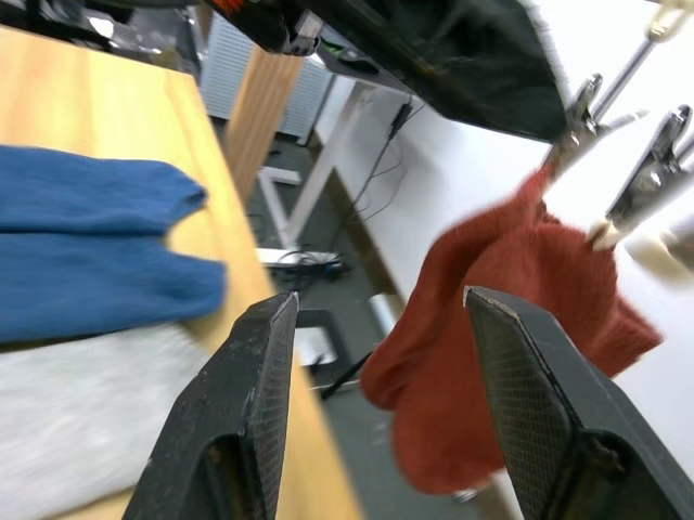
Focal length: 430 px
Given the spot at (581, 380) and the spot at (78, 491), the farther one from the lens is the spot at (78, 491).
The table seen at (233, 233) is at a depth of 405 mm.
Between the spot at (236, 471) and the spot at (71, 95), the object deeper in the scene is the spot at (71, 95).
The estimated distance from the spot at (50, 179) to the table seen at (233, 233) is 153 mm.
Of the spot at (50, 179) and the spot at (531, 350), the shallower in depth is the spot at (531, 350).
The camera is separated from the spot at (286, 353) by 90 mm.
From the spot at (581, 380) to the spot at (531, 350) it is 9 mm.
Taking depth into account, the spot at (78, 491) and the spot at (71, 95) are 419 mm apart.
